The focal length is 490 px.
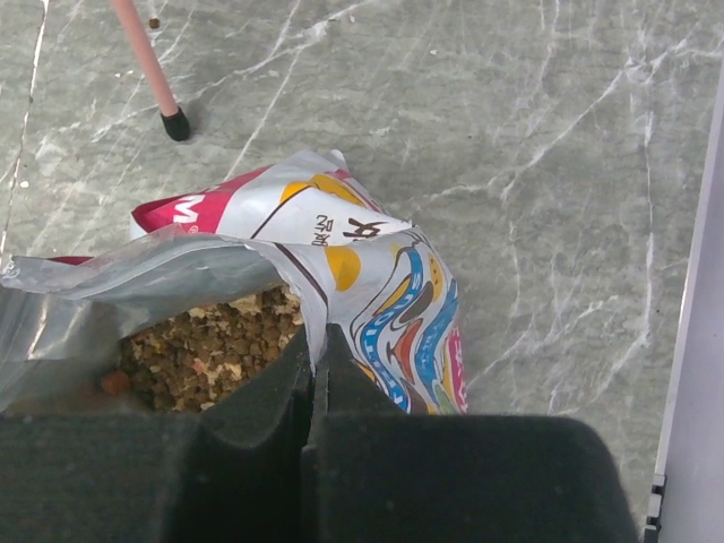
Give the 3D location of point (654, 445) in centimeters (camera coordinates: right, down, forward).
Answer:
(26.5, 15.8, 45.6)

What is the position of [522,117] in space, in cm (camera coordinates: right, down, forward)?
(14.2, -13.7, 44.2)

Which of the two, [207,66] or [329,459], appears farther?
[207,66]

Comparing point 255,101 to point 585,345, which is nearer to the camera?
point 255,101

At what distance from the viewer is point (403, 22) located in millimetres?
431

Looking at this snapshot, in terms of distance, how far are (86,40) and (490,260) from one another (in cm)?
39.7

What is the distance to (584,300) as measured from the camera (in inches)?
17.65

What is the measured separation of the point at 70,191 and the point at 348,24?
27.9cm

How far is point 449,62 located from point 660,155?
0.210 m

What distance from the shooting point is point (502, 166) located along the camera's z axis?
17.34 inches

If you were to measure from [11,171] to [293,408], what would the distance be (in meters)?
0.437

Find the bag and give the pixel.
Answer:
(395, 299)

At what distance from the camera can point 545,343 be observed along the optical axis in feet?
1.459

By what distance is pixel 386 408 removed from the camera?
0.082 meters

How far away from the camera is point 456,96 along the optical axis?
436mm

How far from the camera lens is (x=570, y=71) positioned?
1.466 feet

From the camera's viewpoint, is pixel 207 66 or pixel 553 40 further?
pixel 553 40

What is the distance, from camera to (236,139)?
41.6 centimetres
